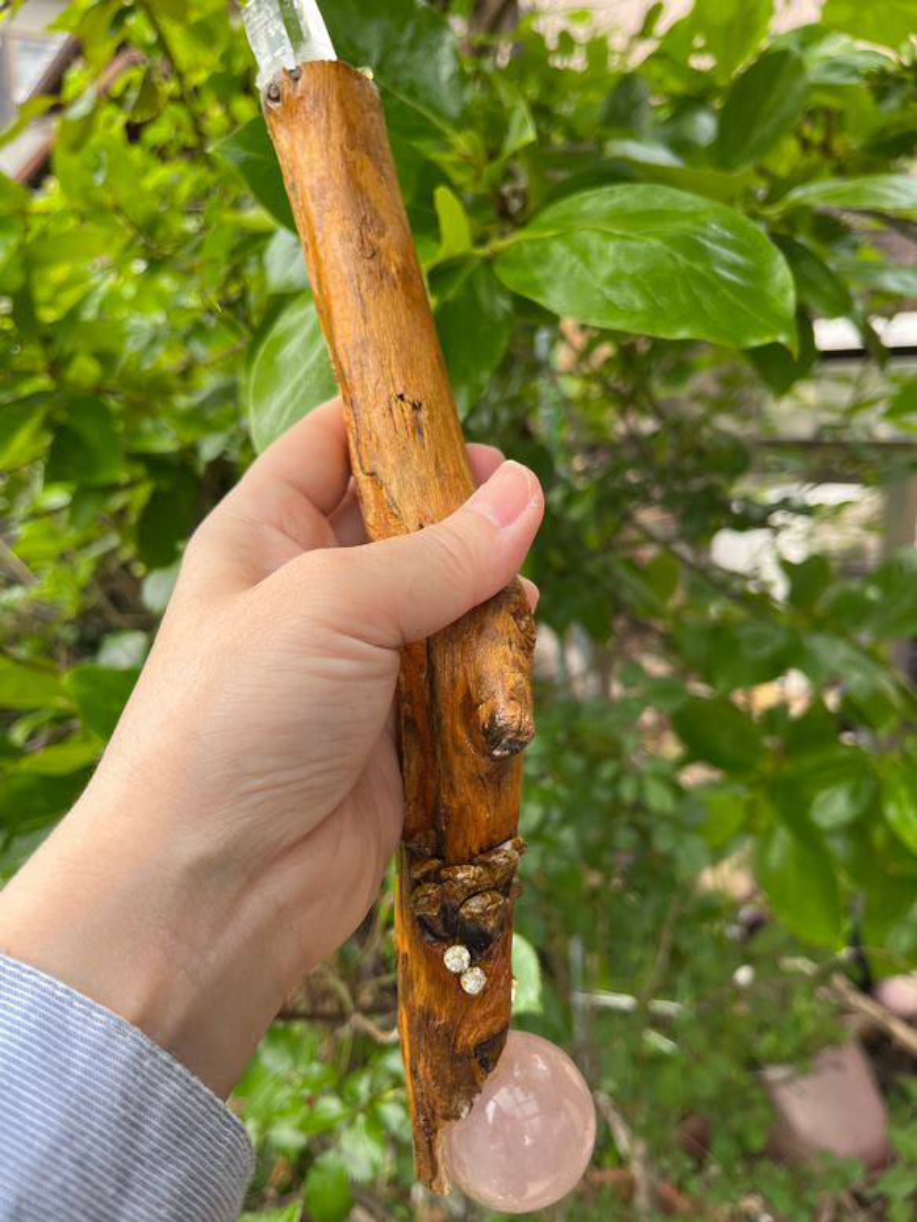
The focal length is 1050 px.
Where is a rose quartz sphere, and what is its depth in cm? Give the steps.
Location: (524, 1129)
Edges: (493, 1208), (557, 1048)
Size in the image = √((557 − 493)² + (1208 − 1048)²) = 172 px
Actual size ≈ 5.0 cm
Distance from the camera = focal length × actual size ÷ size in the image = 1050 × 5.0 ÷ 172 = 30.5 cm
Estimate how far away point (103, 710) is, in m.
0.38
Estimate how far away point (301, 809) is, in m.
0.32
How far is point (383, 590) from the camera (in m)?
0.27
